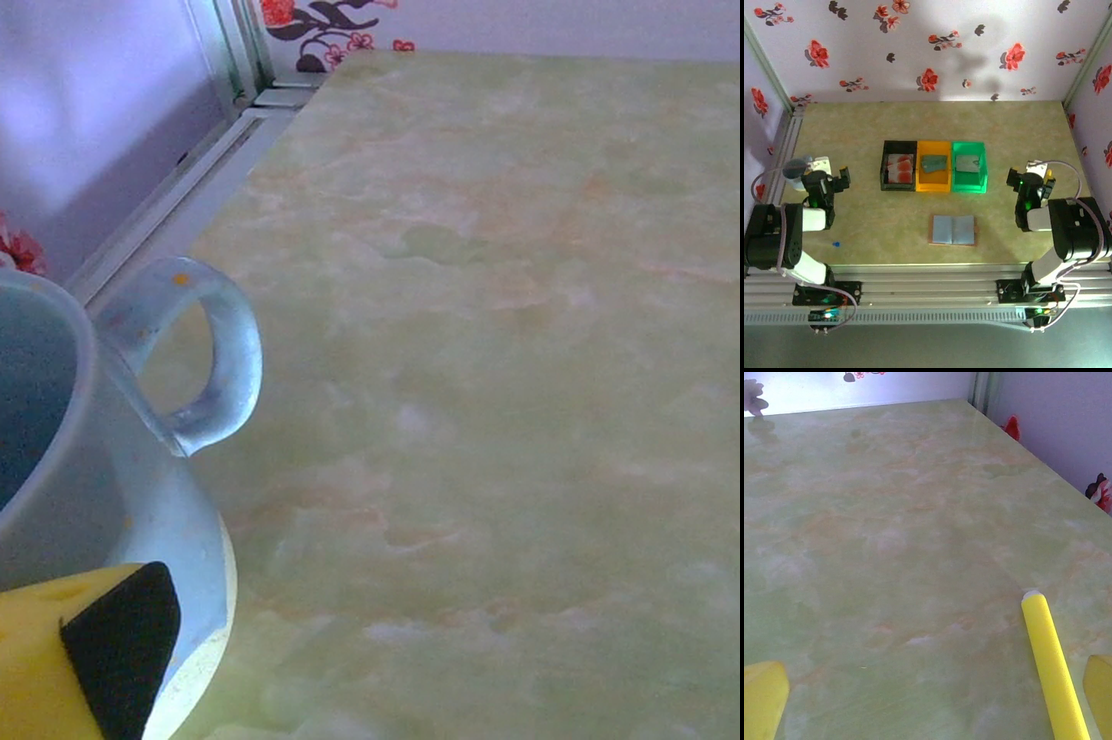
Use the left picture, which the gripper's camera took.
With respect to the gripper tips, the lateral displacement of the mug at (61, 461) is 6.1 cm left.
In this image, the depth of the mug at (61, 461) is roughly 9.0 cm.
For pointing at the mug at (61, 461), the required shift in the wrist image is up.
